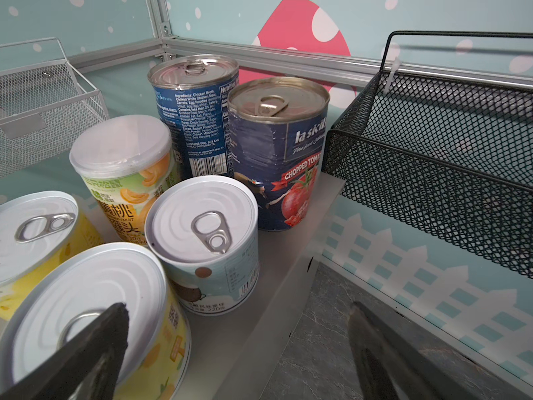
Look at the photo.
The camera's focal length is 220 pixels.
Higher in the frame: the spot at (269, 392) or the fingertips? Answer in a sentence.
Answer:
The fingertips are higher in the frame.
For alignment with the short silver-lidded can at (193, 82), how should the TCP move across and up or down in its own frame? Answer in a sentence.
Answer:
Move 3.4 cm left and 7.9 cm up.
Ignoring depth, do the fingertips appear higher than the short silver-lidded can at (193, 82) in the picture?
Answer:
No.
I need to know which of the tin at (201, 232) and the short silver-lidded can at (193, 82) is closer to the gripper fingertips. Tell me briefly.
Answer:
The nearer one: the tin.
